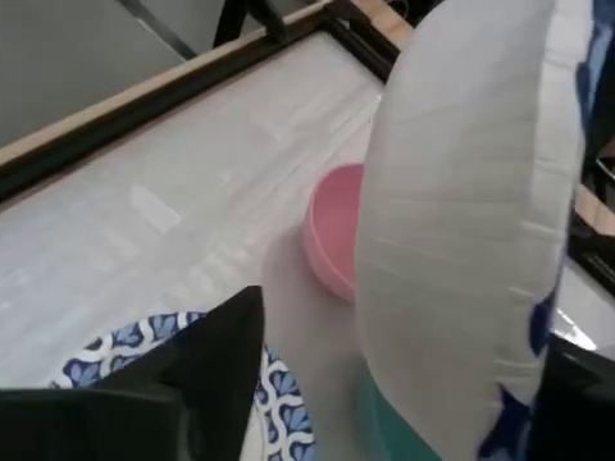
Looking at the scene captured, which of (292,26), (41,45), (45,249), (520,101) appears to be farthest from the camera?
(41,45)

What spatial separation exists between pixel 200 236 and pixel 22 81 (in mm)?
1326

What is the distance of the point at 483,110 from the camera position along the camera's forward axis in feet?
0.228

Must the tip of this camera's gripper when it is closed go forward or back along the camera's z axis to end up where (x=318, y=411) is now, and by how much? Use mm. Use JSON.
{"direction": "forward", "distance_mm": 263}

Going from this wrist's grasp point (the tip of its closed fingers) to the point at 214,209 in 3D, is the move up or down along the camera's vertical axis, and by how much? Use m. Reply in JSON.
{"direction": "up", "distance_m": 0.042}

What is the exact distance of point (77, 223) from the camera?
1.192 ft

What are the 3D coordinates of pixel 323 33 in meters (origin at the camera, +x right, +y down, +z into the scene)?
(0.025, -0.311, 0.657)

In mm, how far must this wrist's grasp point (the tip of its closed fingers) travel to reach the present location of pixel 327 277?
287

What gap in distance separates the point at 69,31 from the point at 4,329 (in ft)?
5.143

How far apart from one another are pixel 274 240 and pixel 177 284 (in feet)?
0.369

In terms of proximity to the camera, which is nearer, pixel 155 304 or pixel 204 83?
pixel 155 304

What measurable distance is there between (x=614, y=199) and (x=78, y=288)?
292.0 centimetres

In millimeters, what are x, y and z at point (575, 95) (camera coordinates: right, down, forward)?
(40, -20, 61)

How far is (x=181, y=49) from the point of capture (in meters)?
1.668

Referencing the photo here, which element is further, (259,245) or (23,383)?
(259,245)

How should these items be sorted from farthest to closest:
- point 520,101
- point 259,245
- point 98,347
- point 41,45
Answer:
point 41,45, point 259,245, point 98,347, point 520,101

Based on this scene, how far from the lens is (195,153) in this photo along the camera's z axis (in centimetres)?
45.1

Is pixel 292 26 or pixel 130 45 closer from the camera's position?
pixel 292 26

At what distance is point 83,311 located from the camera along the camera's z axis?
332 millimetres

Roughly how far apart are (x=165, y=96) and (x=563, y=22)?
45.4cm

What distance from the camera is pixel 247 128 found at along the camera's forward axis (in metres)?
0.498

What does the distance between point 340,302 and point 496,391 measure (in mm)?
373

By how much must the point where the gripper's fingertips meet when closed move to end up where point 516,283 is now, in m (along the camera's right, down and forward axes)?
(0.020, -0.012, -0.048)

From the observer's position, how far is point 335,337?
16.34 inches

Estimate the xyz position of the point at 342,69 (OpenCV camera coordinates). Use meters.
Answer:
(0.054, -0.245, 0.634)

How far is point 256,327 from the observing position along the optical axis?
0.310 ft

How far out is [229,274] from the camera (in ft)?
1.312
